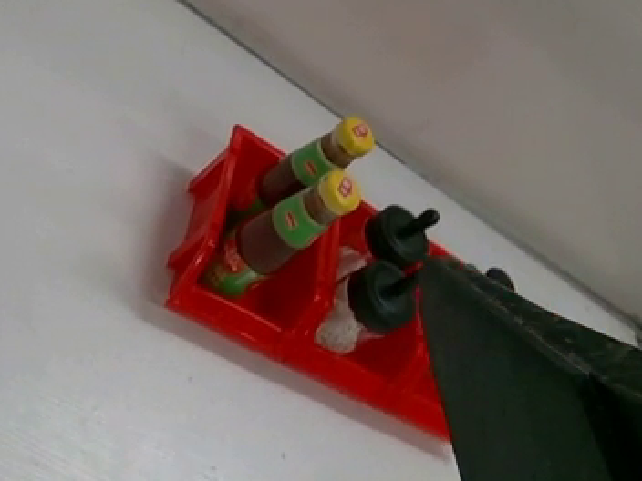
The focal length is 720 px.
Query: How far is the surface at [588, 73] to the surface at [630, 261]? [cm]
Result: 34.1 cm
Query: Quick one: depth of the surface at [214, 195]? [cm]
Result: 61.0 cm
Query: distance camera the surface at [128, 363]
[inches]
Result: 22.1 in
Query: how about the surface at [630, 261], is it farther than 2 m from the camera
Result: nope
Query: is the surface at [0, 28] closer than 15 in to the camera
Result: nope
